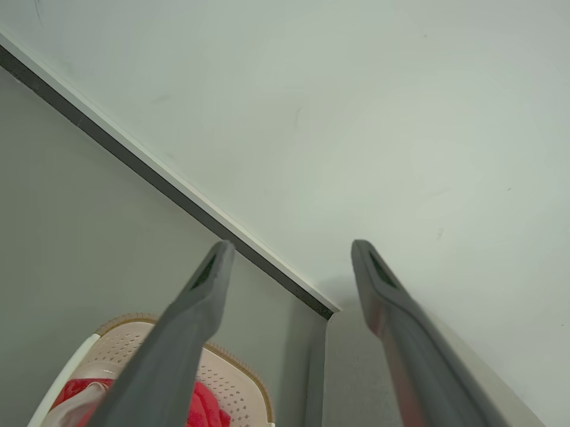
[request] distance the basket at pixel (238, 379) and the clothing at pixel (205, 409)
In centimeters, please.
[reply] Roughly 7 cm.
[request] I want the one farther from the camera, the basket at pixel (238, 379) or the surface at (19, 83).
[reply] The surface at (19, 83) is the farther one.
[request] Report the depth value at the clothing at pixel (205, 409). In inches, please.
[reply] 17 in or so.
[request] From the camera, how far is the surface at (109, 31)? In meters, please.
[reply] Roughly 0.53 m.
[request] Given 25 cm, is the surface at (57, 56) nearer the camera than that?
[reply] Nope
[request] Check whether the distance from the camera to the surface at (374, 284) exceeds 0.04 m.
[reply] Yep
